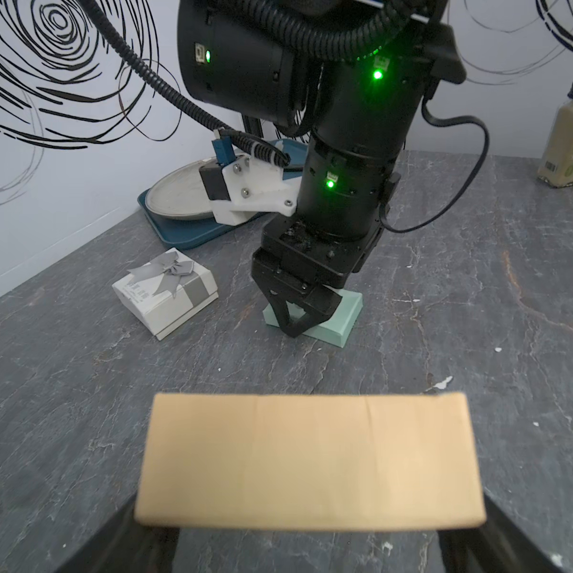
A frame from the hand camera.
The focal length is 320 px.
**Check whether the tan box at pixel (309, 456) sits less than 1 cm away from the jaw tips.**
nope

